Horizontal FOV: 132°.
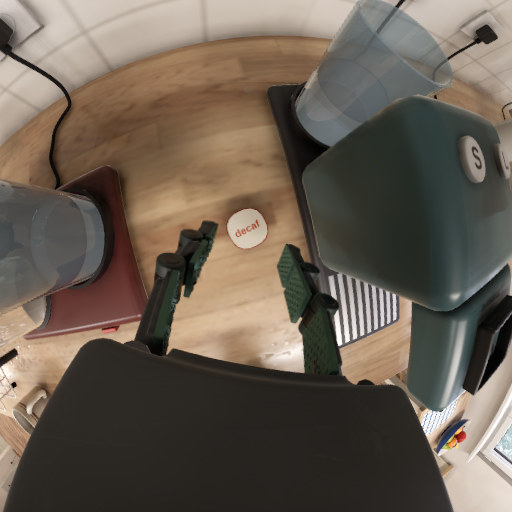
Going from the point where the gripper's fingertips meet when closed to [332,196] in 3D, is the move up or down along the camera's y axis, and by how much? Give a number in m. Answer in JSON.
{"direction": "up", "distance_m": 0.049}

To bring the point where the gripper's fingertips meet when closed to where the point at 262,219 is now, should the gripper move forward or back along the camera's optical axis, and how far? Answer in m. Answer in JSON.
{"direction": "forward", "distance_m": 0.061}

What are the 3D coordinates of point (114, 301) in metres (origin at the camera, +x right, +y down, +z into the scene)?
(-0.161, 0.052, 0.213)

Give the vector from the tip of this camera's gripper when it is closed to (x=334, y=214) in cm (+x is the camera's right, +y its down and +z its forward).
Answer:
(7.1, -3.5, 0.5)

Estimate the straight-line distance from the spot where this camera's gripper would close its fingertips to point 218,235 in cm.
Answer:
9.5

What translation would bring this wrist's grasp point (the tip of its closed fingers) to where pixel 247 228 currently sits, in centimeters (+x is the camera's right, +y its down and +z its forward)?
(-0.3, -2.9, 6.1)

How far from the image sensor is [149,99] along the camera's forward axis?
221 mm

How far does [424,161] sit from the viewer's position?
0.073 metres

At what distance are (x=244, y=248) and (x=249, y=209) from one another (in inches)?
1.63

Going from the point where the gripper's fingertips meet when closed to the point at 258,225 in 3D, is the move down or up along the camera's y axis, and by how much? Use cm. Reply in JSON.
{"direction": "up", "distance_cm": 3.2}

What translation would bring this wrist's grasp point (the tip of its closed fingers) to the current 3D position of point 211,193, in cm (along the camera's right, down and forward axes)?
(-4.6, -7.3, 7.7)

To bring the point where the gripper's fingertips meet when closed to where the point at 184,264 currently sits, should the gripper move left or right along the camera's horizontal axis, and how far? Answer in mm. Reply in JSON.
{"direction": "left", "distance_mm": 30}

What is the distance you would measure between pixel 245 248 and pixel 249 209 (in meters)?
0.041

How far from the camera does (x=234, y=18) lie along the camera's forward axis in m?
0.178

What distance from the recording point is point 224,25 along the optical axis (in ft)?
0.620

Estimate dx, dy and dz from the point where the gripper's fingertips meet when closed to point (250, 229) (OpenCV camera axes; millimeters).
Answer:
(0, -28, 61)

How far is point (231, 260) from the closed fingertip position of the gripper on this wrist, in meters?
0.092

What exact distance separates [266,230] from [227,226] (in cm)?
4.1

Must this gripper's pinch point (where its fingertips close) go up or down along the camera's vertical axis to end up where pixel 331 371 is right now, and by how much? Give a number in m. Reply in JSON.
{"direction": "down", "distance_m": 0.044}

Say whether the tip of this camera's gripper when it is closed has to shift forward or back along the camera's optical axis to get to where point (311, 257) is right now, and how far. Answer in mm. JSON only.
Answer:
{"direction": "forward", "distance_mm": 84}
